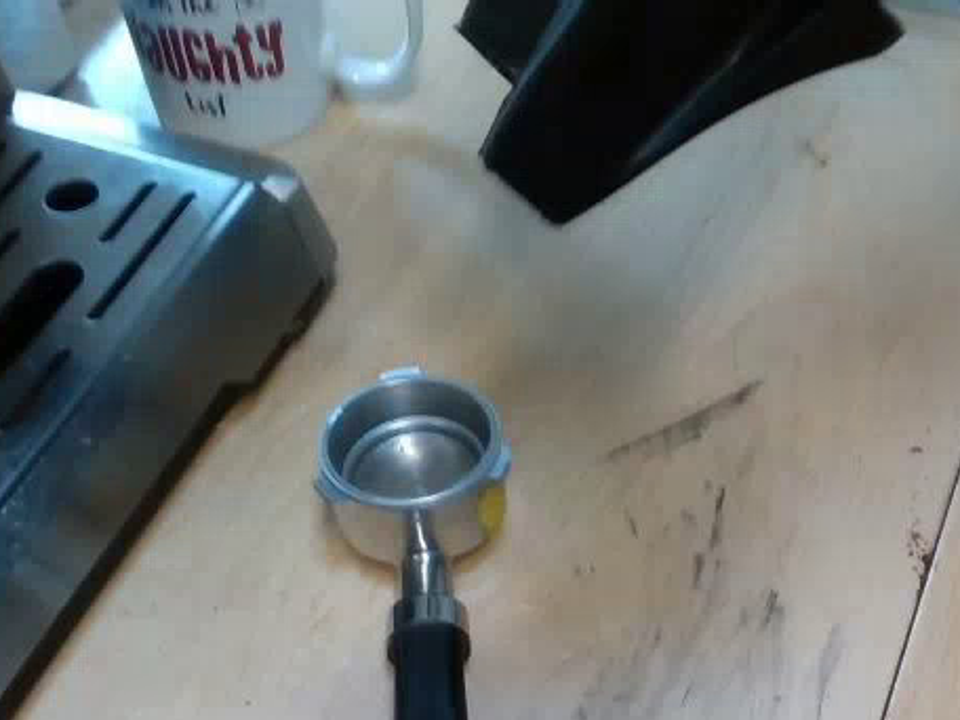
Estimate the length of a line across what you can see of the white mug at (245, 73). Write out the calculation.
True size ≈ 11.3 cm
Opposite edges: (144, 73), (413, 73)
Apparent size = 413 − 144 = 269 px
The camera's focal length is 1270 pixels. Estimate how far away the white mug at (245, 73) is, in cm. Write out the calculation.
Depth = focal length × true size / apparent size = 1270 × 11.3 / 269 = 53.3 cm
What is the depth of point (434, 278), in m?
0.507
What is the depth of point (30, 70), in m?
0.565
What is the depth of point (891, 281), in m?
0.500
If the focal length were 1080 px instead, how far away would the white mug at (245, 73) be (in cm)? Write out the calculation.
Depth = focal length × true size / apparent size = 1080 × 11.3 / 269 = 45.4 cm
